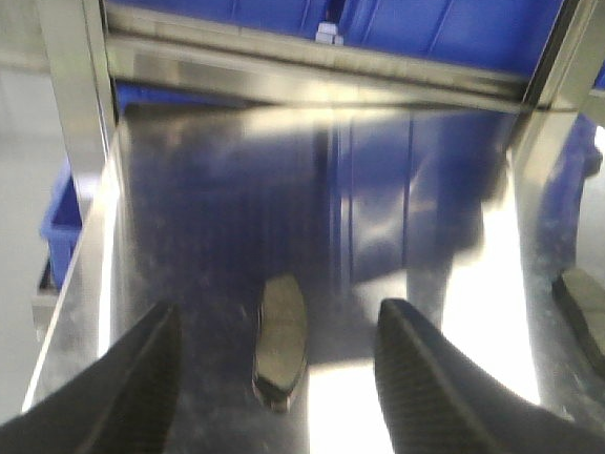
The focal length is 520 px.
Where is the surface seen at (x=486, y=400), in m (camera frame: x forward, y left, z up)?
(0.081, -0.028, -0.026)

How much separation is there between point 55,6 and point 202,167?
0.234m

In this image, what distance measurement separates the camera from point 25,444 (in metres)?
0.064

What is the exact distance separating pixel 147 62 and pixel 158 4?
0.147m

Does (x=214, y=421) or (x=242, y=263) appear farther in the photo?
(x=242, y=263)

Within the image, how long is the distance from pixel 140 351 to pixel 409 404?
0.050 metres

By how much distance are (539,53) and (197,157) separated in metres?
0.511

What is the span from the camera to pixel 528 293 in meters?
0.444

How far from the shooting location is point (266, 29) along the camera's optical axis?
741 mm

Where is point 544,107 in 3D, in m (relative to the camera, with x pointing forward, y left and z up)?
(0.732, -0.335, 0.166)

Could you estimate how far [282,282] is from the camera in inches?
16.10

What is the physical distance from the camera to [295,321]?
378mm

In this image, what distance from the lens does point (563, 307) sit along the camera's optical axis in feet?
1.421

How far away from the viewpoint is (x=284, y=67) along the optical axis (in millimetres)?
658

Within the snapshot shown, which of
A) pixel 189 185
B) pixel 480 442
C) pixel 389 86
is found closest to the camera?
pixel 480 442

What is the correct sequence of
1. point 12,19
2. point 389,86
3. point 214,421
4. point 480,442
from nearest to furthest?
point 480,442 < point 214,421 < point 12,19 < point 389,86

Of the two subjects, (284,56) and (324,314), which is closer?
(324,314)

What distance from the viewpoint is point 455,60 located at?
0.766 metres

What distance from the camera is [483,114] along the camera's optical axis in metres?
0.711

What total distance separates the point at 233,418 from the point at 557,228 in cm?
36.8

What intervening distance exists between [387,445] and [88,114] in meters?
0.508

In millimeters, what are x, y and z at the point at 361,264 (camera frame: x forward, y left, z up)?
(449, -51, -32)
